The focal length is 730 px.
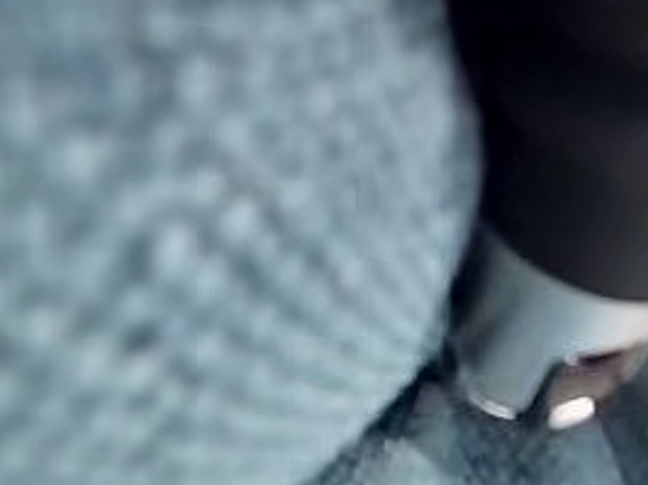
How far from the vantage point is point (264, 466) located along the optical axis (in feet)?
0.232

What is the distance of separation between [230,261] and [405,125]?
18 millimetres

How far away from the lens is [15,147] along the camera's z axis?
0.144 feet

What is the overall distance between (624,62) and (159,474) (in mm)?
45

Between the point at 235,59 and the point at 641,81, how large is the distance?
2.8 cm

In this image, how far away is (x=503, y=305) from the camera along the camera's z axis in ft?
0.253

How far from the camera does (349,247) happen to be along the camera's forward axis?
0.203 ft

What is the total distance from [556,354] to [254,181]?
0.135ft

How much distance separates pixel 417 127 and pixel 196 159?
0.020 metres

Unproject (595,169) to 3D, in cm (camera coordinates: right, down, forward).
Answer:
(2.1, -0.6, 5.6)

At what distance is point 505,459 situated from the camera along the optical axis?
9.0 cm

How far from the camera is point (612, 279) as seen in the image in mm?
64

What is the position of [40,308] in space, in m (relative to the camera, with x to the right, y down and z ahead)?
(-0.017, 0.004, 0.045)

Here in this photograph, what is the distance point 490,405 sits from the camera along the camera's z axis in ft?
0.299

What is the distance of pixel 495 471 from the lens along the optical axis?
0.294 feet

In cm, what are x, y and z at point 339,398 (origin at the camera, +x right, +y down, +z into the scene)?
(0.2, 1.5, 7.1)

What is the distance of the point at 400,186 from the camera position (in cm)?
6.4
